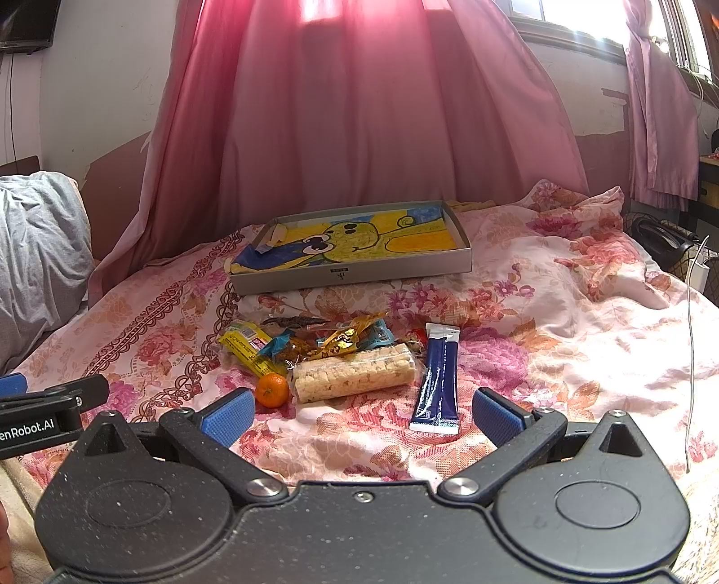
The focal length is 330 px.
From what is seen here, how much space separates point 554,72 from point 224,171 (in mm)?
887

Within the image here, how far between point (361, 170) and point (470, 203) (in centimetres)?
28.5

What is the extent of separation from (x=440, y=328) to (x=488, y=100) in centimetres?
60.2

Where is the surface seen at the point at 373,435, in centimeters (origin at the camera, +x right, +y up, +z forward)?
(0.8, -11.3, 28.8)

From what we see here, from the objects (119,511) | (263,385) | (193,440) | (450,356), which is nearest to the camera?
(119,511)

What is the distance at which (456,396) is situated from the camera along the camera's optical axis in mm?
328

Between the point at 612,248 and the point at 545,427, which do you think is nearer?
the point at 545,427

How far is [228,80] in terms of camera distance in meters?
0.617

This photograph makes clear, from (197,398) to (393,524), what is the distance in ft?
1.227

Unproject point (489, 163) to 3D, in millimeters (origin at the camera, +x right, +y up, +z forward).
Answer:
(311, 364, 735)

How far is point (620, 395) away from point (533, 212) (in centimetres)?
41.8

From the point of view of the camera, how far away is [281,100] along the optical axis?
0.678 meters

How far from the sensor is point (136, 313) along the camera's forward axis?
1.705 feet

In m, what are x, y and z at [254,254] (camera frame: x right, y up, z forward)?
(-0.192, 0.097, 0.561)

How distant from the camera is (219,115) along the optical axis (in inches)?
26.21

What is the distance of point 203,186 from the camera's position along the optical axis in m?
0.756

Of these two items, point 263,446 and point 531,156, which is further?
point 531,156

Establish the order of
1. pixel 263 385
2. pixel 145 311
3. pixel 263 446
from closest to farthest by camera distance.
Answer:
pixel 263 446 < pixel 263 385 < pixel 145 311

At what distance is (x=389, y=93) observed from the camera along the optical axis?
65.7 centimetres

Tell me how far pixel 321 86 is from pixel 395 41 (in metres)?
0.218

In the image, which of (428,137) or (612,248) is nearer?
(612,248)

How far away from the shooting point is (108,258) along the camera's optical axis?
1.879 feet

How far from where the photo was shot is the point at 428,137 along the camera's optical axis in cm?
70.6
